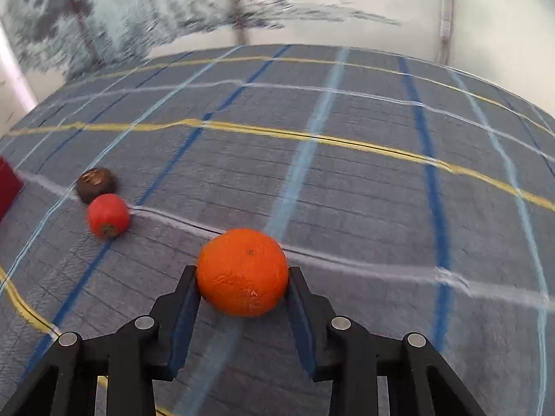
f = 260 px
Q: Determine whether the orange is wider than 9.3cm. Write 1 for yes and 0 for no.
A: 0
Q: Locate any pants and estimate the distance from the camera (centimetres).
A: Not in view
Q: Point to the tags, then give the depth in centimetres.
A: Tags not visible
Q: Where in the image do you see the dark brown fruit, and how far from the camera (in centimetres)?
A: column 96, row 183, 19.0cm
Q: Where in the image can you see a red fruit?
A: column 108, row 216
